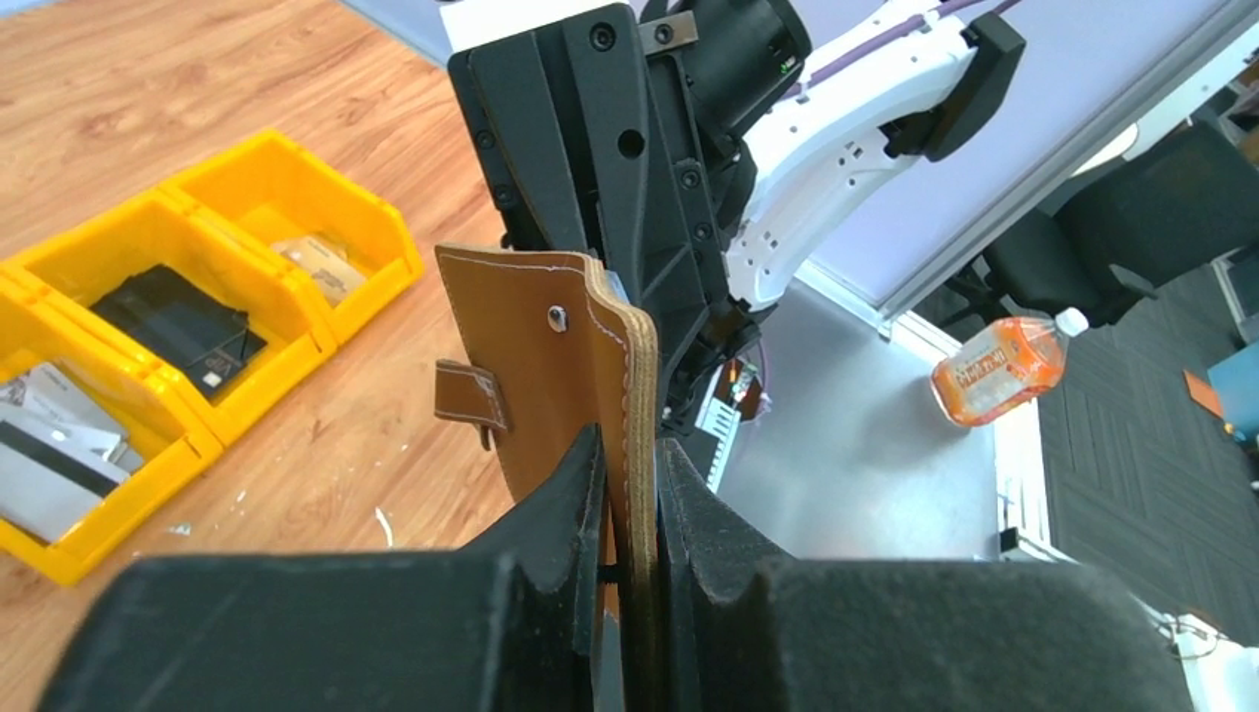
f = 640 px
Query: Imagine wiping the image blank with a sideways stroke beginning at the left border. Does the orange bottle at pixel 998,371 vanish ahead of the centre point?
Result: No
Query: To find the orange bottle at pixel 998,371 in a copy of this photo flipped top-to-bottom, should you look on the right or left?
Result: Right
